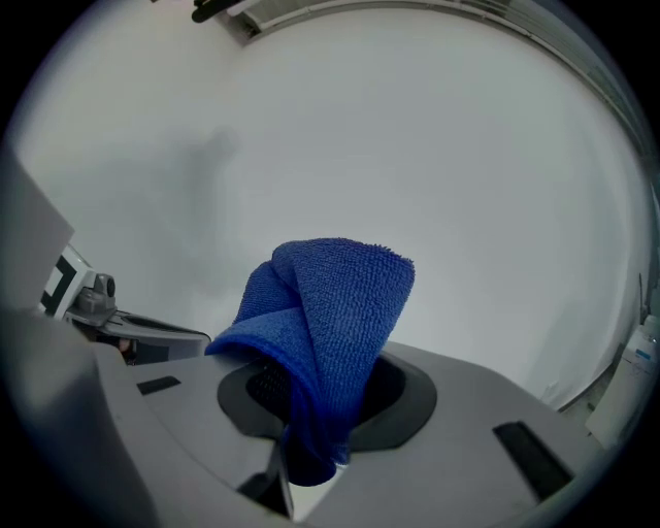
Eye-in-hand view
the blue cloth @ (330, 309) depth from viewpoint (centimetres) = 7.3
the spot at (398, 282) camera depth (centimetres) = 6.9
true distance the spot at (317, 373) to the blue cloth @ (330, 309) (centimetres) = 3.3
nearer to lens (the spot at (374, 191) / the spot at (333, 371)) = spot at (333, 371)
